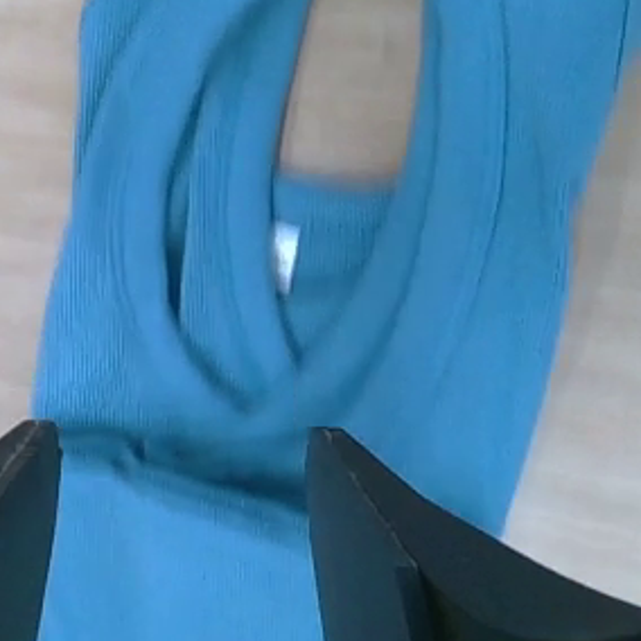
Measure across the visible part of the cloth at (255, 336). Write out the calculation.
True size: about 15.5 cm
Edges: (56, 273), (531, 425)
Size in pixels = sqrt((531 - 56)^2 + (425 - 273)^2) = 499 px
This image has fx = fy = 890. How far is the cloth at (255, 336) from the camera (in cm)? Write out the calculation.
Depth = focal length * true size / size in pixels = 890 * 15.5 / 499 = 27.6 cm
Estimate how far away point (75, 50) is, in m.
0.292
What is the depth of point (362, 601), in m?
0.100
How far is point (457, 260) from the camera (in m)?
0.236
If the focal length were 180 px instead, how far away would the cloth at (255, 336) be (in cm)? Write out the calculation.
Depth = focal length * true size / size in pixels = 180 * 15.5 / 499 = 5.6 cm
